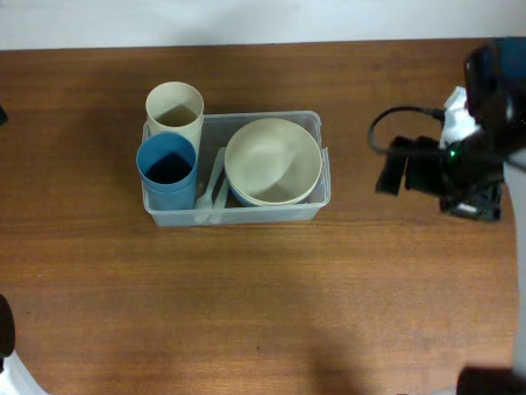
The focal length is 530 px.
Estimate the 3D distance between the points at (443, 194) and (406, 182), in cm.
4.2
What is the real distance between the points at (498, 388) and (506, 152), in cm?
19.8
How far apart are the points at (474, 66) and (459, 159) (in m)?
0.093
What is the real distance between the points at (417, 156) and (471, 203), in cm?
7.9
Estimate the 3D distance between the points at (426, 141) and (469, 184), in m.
0.075
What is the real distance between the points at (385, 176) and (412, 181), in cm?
3.4
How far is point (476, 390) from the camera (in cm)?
47.0
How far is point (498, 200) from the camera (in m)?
0.623
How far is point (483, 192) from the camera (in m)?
0.600
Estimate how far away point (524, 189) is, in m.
0.440
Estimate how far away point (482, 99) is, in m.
0.522
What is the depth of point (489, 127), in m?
0.463
